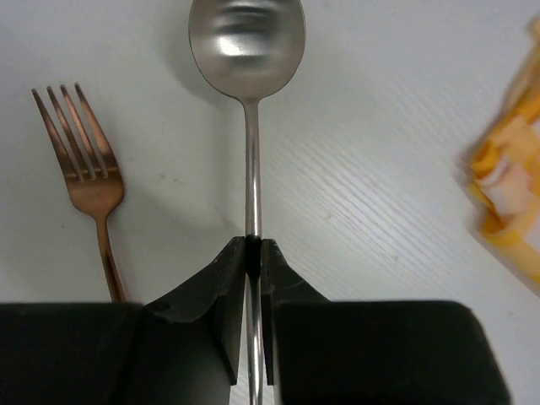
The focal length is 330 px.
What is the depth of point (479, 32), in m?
0.187
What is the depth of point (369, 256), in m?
0.190
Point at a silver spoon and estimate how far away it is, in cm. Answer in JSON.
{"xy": [248, 42], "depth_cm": 13.3}
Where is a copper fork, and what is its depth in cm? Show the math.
Location: (94, 185)
Endpoints: (70, 198), (122, 180)
Apparent size = √((122 - 70)² + (198 - 180)²) = 55 px
Actual size ≈ 2.6 cm
Depth = focal length × actual size / apparent size = 330 × 2.6 / 55 = 15.6 cm
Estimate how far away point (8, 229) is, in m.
0.159
